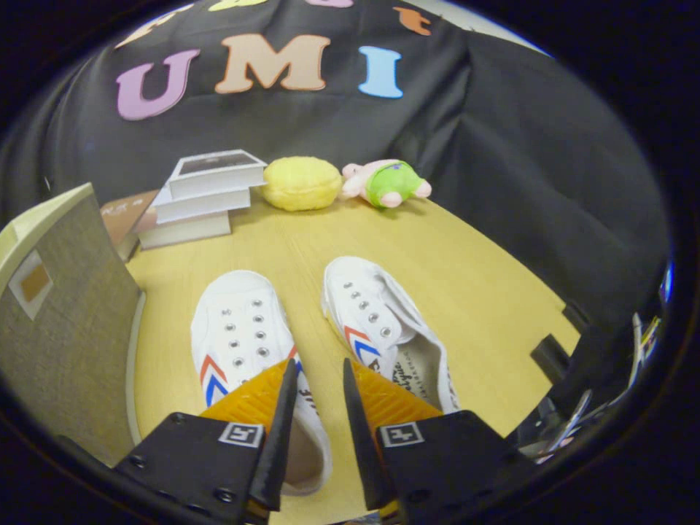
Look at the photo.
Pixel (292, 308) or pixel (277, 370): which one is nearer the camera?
pixel (277, 370)
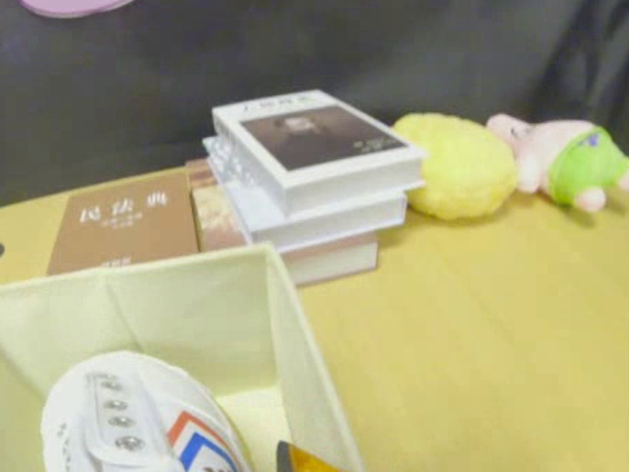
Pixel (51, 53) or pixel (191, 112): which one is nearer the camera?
pixel (51, 53)
